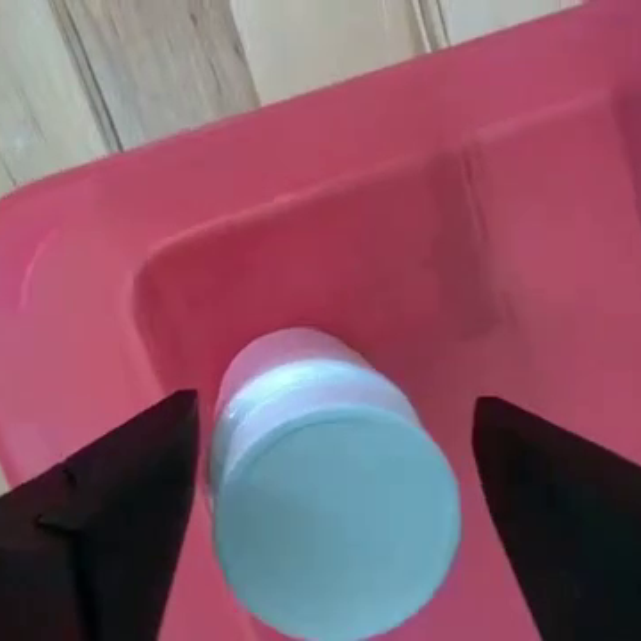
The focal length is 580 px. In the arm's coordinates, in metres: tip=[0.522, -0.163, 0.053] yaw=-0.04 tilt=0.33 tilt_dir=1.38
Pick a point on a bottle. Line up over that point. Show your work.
Bottle: pixel (333, 490)
Spot straight below the gripper: (347, 426)
Offset right in the image ≈ -0.006 m
Offset up in the image ≈ -0.003 m
Image right, in the arm's axes = (cos(yaw), sin(yaw)) = (cos(-0.04), sin(-0.04)) = (0.999, -0.040)
Image up, in the arm's axes = (-sin(yaw), cos(yaw)) = (0.040, 0.999)
Move = offset right × image right + offset up × image up = -0.006 × (0.999, -0.040) + (-0.003) × (0.040, 0.999) = (-0.006, -0.003) m
Goal = tip + move = (0.522, -0.163) + (-0.006, -0.003) = (0.516, -0.166) m
Distance to move = √((-0.006)² + (-0.003)²) = 0.007 m
Lined up before moving (within 0.02 m)? 0.007 < 0.02, so yes
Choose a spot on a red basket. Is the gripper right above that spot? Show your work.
Red basket: pixel (576, 212)
Spot straight below the gripper: (347, 426)
Offset right in the image ≈ 0.068 m
Offset up in the image ≈ 0.049 m
Image right, in the arm's axes = (cos(yaw), sin(yaw)) = (cos(-0.04), sin(-0.04)) = (0.999, -0.040)
Image up, in the arm's axes = (-sin(yaw), cos(yaw)) = (0.040, 0.999)
Move = offset right × image right + offset up × image up = 0.068 × (0.999, -0.040) + 0.049 × (0.040, 0.999) = (0.070, 0.046) m
Goal = tip + move = (0.522, -0.163) + (0.070, 0.046) = (0.592, -0.117) m
Distance to move = √(0.070² + 0.046²) = 0.084 m
Lined up (within 0.02 m)? 0.084 ≥ 0.02, so no
